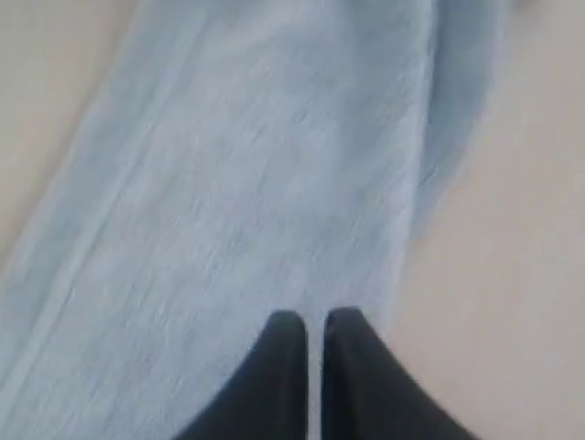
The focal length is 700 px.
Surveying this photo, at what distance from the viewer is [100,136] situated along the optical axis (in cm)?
21.7

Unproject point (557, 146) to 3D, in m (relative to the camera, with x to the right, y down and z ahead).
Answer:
(0.111, -0.031, 0.291)

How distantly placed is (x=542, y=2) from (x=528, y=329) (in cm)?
14.5

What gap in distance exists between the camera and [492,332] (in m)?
0.26

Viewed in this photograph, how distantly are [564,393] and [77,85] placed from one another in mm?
204

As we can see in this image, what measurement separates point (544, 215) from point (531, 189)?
1.1 cm

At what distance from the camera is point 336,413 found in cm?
9.8

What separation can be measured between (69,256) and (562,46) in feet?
0.73

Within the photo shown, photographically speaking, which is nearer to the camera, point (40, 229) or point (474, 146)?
point (40, 229)

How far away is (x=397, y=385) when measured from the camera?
0.296 feet

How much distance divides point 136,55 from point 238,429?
6.79 inches

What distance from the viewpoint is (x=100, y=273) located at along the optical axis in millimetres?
207

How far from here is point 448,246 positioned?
0.26 metres

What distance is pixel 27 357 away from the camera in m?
0.20

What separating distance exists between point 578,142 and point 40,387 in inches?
8.96

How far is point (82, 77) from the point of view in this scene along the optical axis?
0.22 metres

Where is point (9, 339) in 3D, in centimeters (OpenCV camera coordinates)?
(-7.8, 3.3, 19.8)

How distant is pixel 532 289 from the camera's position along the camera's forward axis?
0.27 m

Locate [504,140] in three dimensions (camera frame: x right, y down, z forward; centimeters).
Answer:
(8.7, -3.2, 28.5)

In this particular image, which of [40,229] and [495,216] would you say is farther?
[495,216]
